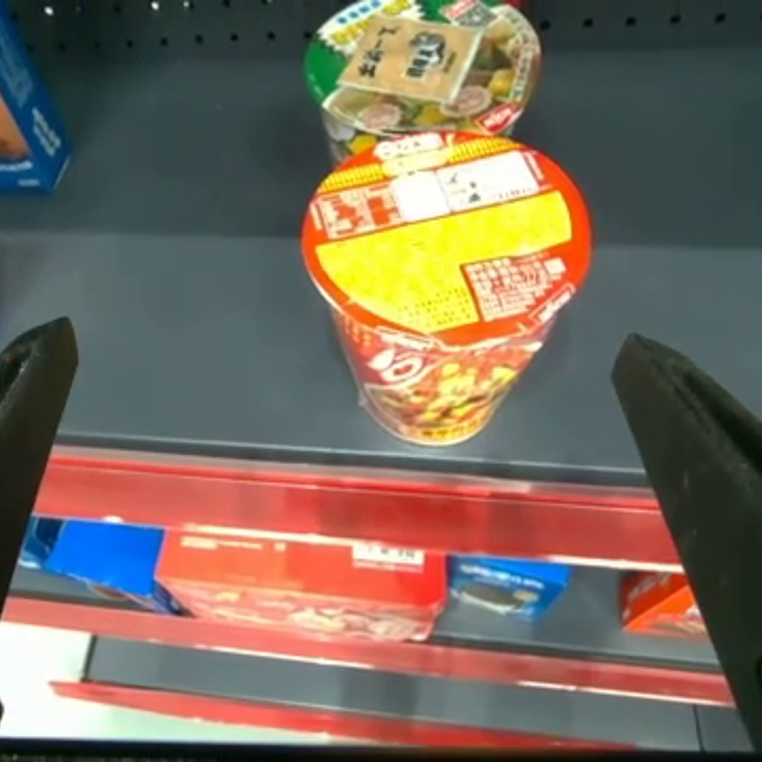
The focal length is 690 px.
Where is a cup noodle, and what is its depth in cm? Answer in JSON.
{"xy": [447, 223], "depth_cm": 23.0}
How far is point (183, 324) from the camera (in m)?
0.358
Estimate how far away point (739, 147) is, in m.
0.379
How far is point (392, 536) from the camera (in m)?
0.322
